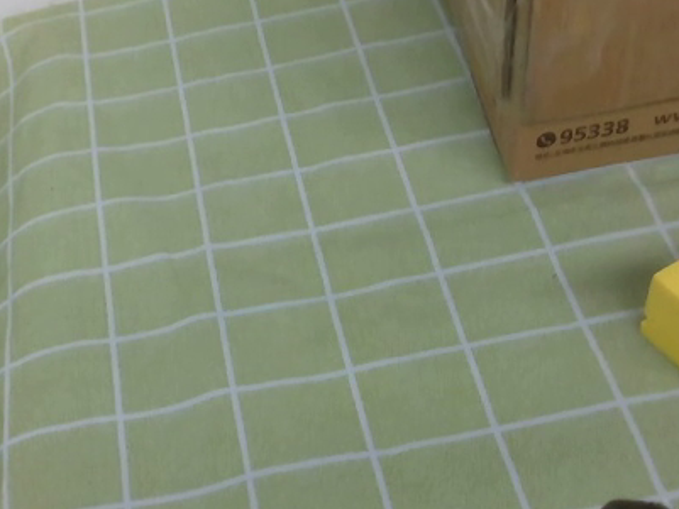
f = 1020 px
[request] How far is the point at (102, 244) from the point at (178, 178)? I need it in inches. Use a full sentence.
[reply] The Euclidean distance from the point at (102, 244) to the point at (178, 178) measures 2.1 inches.
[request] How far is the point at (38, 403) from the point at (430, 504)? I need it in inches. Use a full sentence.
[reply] The Euclidean distance from the point at (38, 403) to the point at (430, 504) measures 6.7 inches.
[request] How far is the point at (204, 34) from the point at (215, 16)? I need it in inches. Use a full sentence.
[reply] The Euclidean distance from the point at (204, 34) to the point at (215, 16) measures 0.7 inches.
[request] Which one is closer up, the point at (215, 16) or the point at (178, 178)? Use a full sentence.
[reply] When the point at (215, 16) and the point at (178, 178) are compared by distance to the camera, the closer is the point at (178, 178).
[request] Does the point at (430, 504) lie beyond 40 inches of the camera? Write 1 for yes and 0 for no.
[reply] 0
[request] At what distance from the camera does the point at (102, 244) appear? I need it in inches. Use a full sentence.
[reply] The range from the camera to the point at (102, 244) is 19.0 inches.
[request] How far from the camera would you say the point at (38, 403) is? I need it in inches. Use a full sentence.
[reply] The camera is separated from the point at (38, 403) by 16.7 inches.
